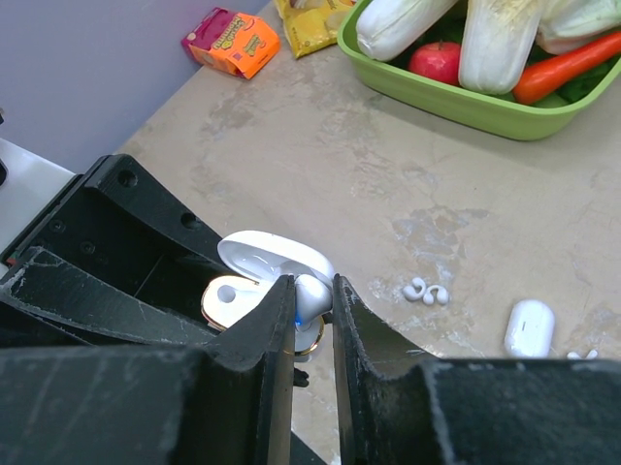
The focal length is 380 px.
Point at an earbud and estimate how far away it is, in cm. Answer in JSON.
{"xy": [313, 295], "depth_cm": 14.3}
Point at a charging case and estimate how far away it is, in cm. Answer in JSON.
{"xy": [259, 256], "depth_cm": 15.3}
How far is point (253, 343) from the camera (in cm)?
8.2
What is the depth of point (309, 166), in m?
0.55
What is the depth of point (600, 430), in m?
0.03
